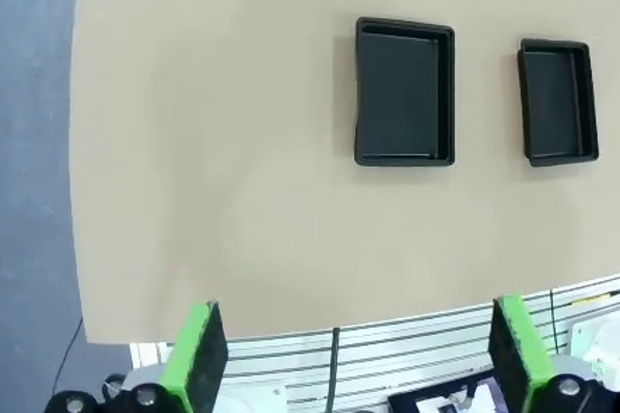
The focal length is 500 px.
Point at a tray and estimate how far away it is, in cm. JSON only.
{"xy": [405, 58], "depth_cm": 67.4}
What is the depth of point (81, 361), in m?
1.30
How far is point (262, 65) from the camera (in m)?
0.62
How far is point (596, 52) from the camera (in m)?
0.79
